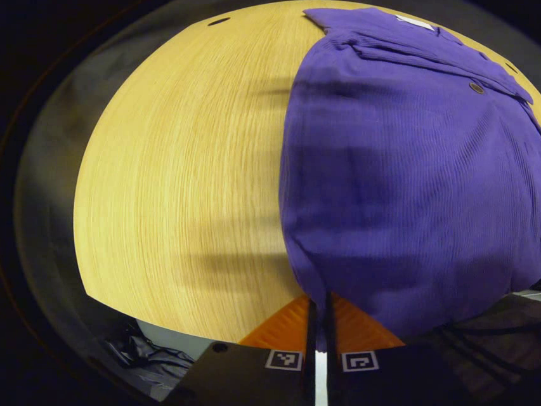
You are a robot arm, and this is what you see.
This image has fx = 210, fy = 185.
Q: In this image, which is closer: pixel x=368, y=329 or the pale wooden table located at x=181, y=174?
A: Pixel x=368, y=329
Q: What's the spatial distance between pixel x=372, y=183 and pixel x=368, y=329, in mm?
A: 103 millimetres
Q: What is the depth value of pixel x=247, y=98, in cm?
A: 17 centimetres
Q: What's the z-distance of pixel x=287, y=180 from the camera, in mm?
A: 137 millimetres
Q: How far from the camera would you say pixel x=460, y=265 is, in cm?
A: 9 centimetres
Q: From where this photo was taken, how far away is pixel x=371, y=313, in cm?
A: 11 centimetres
